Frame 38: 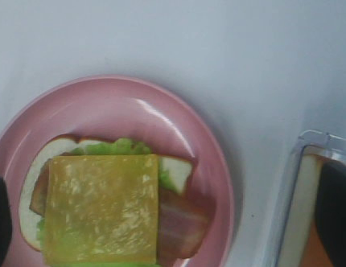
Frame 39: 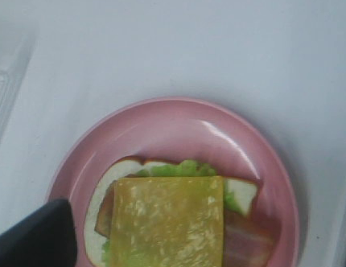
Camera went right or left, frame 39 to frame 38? Right
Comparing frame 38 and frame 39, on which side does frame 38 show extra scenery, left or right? Right
